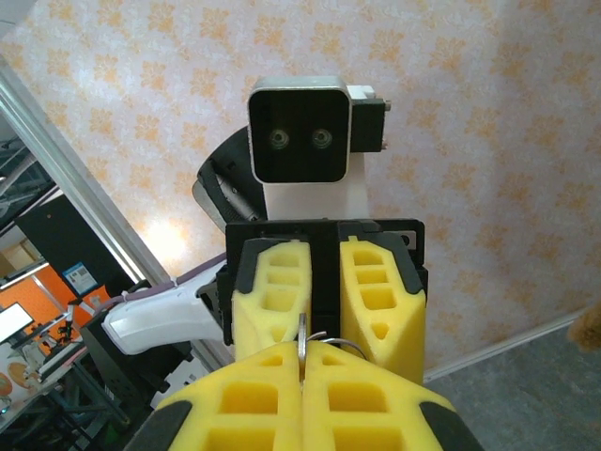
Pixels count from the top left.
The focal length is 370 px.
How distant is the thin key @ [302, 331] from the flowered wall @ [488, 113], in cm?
Around 60.7 cm.
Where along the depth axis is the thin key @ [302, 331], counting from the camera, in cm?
Around 9.5 cm.
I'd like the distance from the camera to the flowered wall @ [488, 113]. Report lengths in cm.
Around 58.4 cm.
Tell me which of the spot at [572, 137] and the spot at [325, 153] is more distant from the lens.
The spot at [572, 137].
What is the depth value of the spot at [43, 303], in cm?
Around 367.0 cm.
